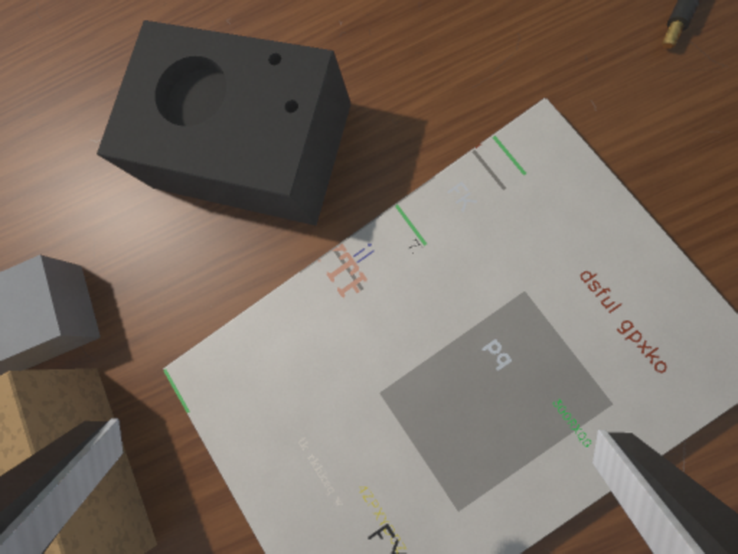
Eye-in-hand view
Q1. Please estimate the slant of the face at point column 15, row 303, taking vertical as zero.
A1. About 90 degrees.

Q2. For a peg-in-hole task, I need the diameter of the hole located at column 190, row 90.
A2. About 31 mm.

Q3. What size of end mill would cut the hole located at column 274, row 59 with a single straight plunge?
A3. About 5 mm.

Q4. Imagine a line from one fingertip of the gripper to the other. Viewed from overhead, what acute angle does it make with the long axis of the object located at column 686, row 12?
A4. About 64 degrees.

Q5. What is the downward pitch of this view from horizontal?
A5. About 78 degrees.

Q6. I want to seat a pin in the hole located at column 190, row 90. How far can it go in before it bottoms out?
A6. About 9 mm.

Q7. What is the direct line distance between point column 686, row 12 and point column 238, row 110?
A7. About 197 mm.

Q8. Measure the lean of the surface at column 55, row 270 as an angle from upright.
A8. About 0 degrees.

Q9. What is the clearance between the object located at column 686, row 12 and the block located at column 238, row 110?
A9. About 141 mm.

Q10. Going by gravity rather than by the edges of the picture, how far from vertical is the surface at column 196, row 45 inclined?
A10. About 90 degrees.

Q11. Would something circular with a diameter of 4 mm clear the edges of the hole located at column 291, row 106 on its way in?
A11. Yes.

